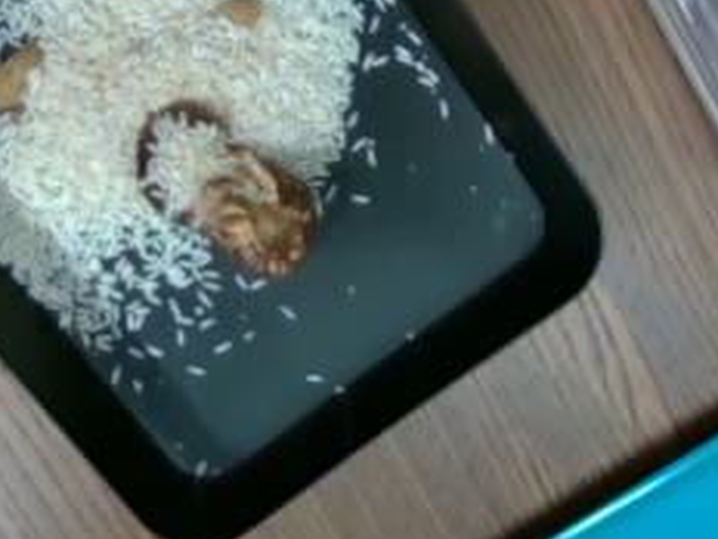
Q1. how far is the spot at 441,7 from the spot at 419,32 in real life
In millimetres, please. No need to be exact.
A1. 11

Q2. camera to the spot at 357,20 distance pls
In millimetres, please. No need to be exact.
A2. 348

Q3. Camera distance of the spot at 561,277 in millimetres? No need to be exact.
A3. 363

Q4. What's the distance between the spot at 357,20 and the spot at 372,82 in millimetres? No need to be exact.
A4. 21

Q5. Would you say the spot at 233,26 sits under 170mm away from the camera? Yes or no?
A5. No.

